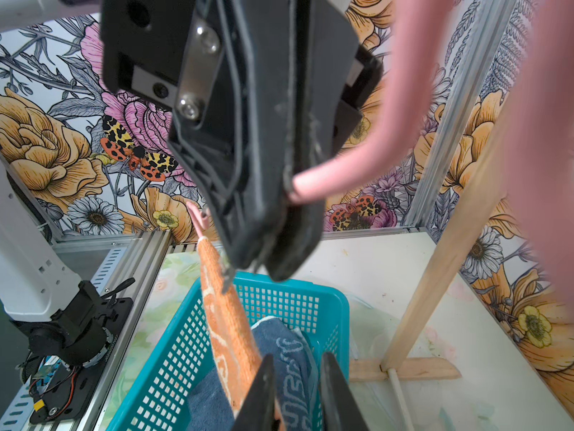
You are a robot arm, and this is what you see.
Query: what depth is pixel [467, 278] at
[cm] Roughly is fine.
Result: 54
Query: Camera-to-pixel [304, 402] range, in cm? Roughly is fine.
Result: 31
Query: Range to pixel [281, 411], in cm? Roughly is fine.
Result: 6
